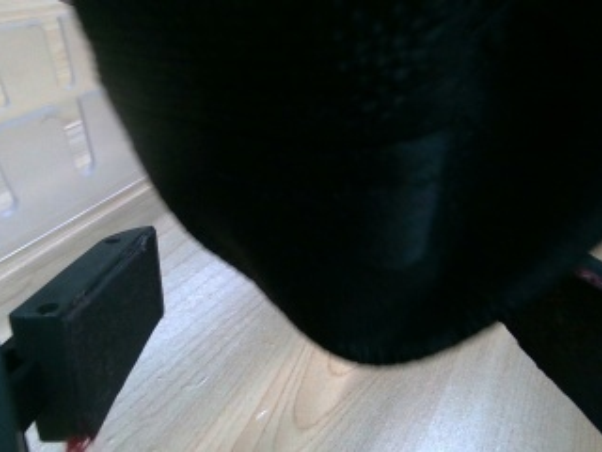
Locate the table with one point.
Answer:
[221, 375]

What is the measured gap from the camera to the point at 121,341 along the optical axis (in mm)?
78

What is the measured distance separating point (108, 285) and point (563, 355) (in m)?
0.085

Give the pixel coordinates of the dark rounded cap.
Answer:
(380,170)

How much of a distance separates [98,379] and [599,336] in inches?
3.41

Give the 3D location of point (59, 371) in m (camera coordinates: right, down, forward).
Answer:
(-0.038, 0.023, 0.063)

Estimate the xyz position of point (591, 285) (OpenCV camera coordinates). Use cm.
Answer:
(5.0, 1.0, 7.1)

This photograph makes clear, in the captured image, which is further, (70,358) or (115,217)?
(115,217)

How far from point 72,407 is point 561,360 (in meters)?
0.087

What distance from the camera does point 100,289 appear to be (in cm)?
7.0

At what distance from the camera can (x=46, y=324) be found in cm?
6.0

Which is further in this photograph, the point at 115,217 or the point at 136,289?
the point at 115,217

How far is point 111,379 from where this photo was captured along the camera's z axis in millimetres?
75

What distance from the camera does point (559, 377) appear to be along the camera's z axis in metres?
0.079

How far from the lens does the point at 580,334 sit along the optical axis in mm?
74

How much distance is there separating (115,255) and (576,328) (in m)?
0.087

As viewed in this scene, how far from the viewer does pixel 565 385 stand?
7.8 cm

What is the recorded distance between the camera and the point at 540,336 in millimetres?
82

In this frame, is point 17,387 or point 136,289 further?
point 136,289
